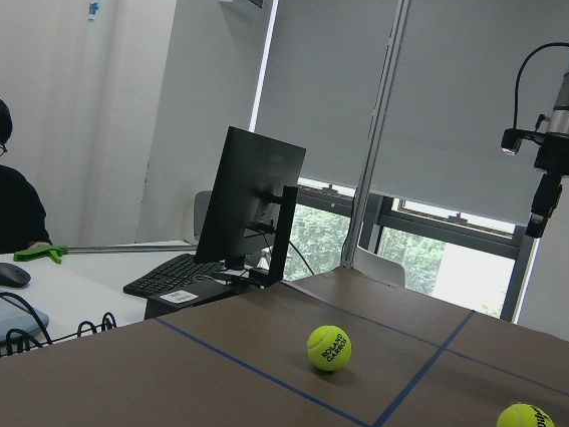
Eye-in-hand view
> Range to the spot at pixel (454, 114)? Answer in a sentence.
The camera is separated from the spot at pixel (454, 114) by 2.45 m.
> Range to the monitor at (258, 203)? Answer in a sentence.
The camera is separated from the monitor at (258, 203) by 1.24 m.
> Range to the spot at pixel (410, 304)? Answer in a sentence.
The camera is separated from the spot at pixel (410, 304) by 1.19 m.
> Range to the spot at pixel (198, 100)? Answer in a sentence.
The camera is separated from the spot at pixel (198, 100) by 2.53 m.
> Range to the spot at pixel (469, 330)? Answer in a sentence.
The camera is separated from the spot at pixel (469, 330) by 1.08 m.
